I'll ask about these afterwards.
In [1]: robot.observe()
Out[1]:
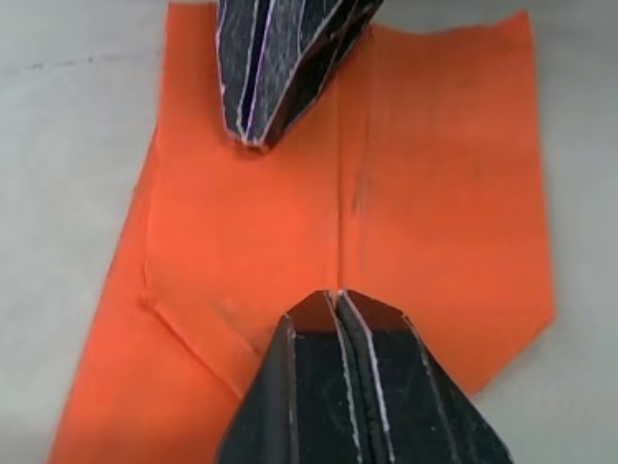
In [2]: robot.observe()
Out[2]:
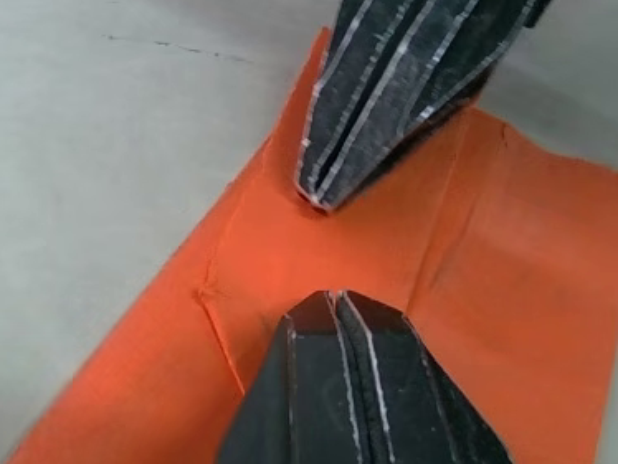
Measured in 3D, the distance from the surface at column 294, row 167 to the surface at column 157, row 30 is 0.047 m.
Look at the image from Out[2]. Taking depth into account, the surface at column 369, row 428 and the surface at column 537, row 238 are 0.074 m apart.
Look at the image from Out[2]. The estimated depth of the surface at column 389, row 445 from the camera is 0.062 m.
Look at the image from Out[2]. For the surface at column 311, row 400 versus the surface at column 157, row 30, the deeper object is the surface at column 157, row 30.
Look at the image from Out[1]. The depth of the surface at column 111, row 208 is 0.116 m.
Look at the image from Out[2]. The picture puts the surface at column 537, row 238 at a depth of 0.125 m.
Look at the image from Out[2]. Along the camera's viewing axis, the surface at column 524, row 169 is 0.137 m out.
